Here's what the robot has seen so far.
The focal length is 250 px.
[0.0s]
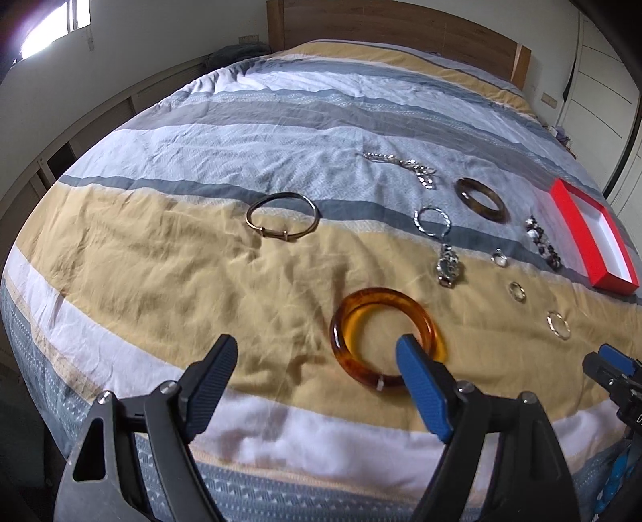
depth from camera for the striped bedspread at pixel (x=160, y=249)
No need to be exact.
approximately 0.20 meters
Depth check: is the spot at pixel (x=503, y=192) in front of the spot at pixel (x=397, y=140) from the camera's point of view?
yep
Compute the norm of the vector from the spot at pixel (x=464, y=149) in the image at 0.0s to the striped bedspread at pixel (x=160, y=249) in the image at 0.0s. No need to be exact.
approximately 0.47 meters
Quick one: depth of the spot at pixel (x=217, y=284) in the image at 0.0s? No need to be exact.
approximately 0.19 meters
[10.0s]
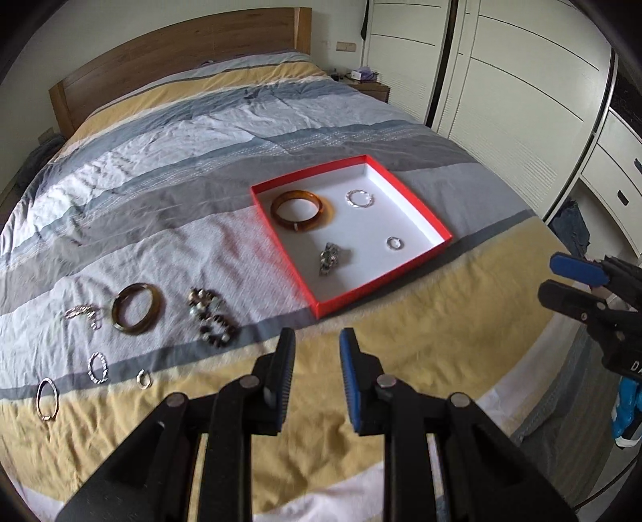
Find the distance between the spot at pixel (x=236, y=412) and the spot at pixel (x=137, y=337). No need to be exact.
approximately 0.25 meters
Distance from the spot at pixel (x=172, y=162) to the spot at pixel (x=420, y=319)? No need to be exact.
approximately 0.58 meters
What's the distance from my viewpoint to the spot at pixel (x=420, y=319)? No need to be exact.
approximately 0.27 meters
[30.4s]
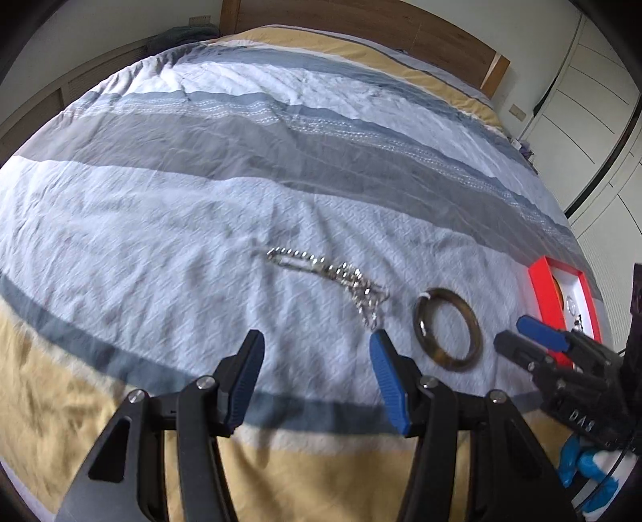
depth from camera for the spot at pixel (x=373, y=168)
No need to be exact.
approximately 0.29 meters
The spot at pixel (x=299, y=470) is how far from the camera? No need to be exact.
approximately 0.11 meters
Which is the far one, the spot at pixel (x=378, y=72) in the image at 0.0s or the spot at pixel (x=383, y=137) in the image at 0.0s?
the spot at pixel (x=378, y=72) in the image at 0.0s
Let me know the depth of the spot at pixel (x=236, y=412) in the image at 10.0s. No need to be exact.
approximately 0.06 meters
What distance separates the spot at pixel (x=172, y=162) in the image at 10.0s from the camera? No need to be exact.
approximately 0.46 meters
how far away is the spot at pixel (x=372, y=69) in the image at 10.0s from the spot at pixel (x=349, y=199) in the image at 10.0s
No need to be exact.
approximately 1.86 meters
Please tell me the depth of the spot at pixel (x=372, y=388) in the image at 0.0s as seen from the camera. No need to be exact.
approximately 0.14 meters
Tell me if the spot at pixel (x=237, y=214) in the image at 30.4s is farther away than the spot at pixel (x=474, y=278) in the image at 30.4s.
nope
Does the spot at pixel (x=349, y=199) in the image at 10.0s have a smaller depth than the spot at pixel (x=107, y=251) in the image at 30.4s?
nope
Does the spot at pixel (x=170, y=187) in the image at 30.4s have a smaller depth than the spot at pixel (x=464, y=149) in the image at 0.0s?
yep
